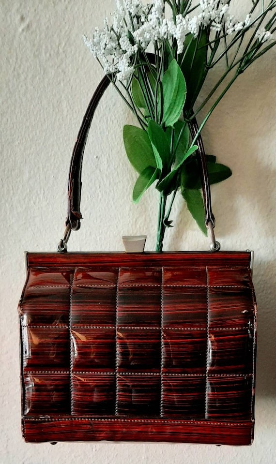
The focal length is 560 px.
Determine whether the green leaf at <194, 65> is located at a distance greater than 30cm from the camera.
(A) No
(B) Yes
B
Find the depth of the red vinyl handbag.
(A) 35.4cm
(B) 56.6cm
B
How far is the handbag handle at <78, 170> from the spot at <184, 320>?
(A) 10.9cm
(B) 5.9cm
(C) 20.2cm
C
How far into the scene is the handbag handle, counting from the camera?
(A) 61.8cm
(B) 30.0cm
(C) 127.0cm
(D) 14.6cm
A
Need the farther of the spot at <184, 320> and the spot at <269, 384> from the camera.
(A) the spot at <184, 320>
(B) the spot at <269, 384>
B
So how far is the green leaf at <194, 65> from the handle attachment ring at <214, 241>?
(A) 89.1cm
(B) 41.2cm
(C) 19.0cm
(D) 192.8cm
C
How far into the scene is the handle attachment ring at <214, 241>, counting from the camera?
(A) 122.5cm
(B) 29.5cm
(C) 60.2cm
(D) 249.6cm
C
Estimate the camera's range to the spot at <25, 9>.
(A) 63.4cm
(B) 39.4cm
A
